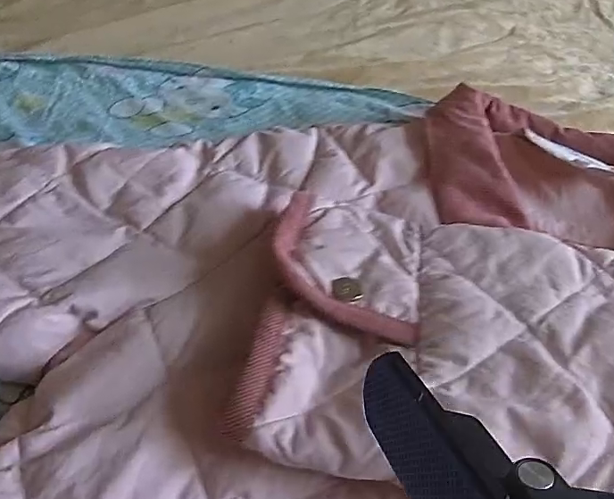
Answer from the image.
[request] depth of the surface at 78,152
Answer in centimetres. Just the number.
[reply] 33.5
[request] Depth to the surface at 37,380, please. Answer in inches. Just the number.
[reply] 9.6
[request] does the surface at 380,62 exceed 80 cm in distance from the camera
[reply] No.
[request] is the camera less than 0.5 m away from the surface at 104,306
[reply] Yes.
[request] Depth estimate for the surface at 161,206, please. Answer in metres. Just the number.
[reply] 0.314
